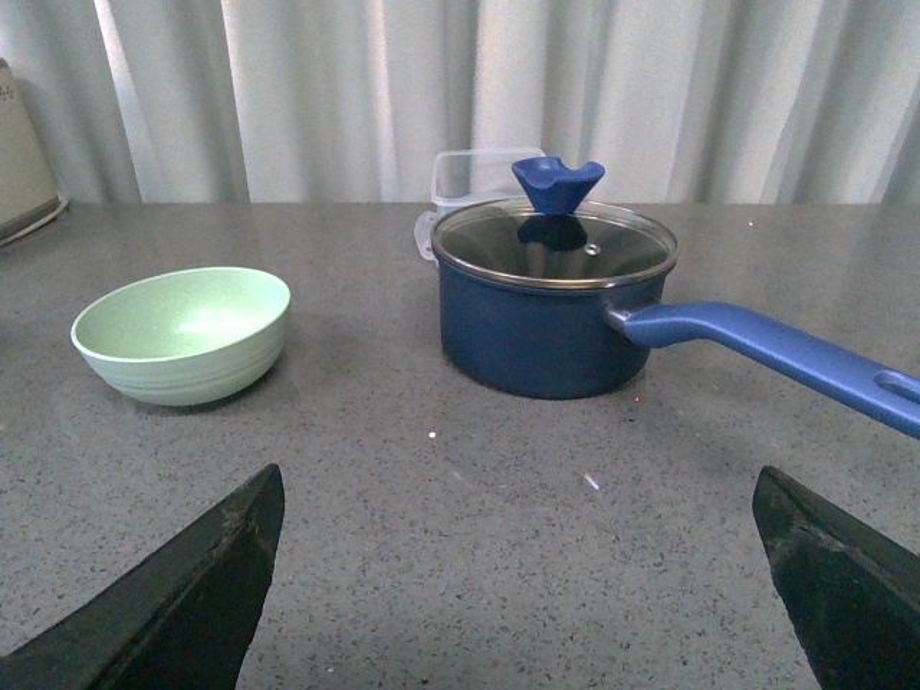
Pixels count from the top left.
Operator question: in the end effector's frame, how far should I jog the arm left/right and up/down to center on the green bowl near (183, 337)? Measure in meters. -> left 0.219 / down 0.136
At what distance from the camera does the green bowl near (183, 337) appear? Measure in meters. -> 0.431
